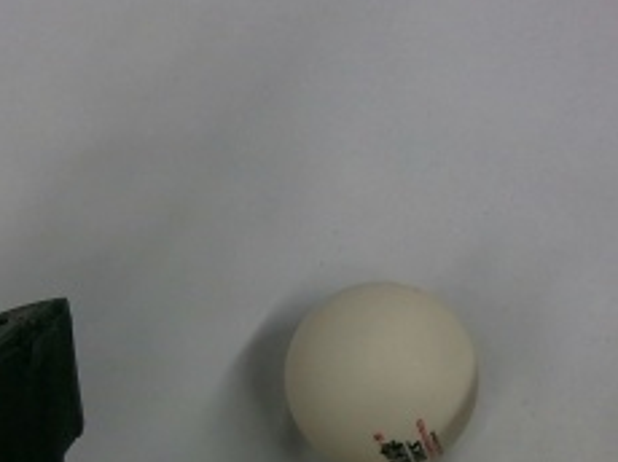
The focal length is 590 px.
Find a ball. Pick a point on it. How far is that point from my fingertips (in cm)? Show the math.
Where the fingertips would meet: pixel (358, 339), depth ≈ 11.4 cm
Ball: pixel (382, 372), depth ≈ 10.6 cm
Forward = object depth - fingertip depth = 10.6 - 11.4 = -0.8 cm
Right of the fingertips ≈ 0.4 cm
Down from the fingertips ≈ 0.5 cm
Distance = sqrt(forward^2 + right^2 + down^2) = sqrt((-0.8)^2 + 0.4^2 + 0.5^2) = 1.0 cm
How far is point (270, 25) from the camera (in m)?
0.166
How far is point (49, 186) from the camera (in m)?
0.149
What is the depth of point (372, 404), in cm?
10.6
